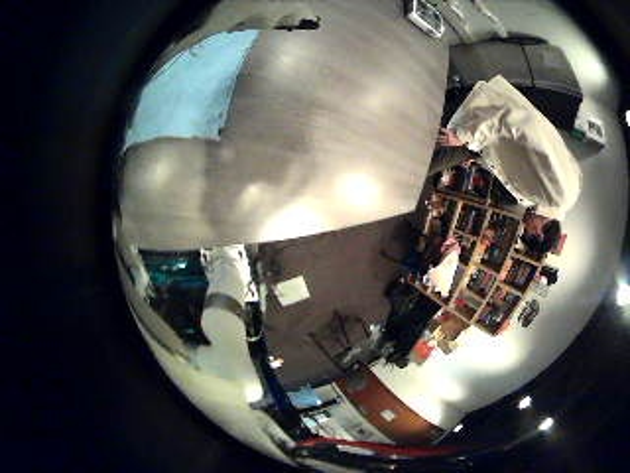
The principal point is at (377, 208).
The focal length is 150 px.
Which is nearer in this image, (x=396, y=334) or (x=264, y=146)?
(x=264, y=146)

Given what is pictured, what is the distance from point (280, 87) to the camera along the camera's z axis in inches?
7.13

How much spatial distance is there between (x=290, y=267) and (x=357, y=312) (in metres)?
1.205

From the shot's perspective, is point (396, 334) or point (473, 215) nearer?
point (473, 215)

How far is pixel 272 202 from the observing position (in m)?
0.238

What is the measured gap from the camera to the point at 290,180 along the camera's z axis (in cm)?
24.9

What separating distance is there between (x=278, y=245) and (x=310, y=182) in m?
0.939

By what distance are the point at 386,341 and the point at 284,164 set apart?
2.859 m

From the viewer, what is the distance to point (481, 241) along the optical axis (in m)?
1.461

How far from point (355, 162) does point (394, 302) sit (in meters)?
1.931

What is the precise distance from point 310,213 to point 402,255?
70.05 inches

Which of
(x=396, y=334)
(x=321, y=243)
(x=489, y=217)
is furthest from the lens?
(x=396, y=334)

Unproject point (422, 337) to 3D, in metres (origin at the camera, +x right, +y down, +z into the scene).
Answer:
(0.675, 1.964, 1.722)

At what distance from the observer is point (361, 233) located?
136.9 cm

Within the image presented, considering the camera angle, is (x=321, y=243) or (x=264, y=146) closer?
(x=264, y=146)

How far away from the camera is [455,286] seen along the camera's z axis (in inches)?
69.57

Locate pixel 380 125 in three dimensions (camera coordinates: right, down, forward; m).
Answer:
(0.008, -0.203, 0.331)

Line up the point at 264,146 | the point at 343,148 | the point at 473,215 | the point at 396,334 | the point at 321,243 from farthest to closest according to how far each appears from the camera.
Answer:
1. the point at 396,334
2. the point at 473,215
3. the point at 321,243
4. the point at 343,148
5. the point at 264,146

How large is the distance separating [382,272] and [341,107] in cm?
180.7

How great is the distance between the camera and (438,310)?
68.25 inches

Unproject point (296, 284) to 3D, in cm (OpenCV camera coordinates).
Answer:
(-70.5, 66.1, 109.0)

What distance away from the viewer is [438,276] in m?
1.124

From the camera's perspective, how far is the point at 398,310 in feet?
5.425
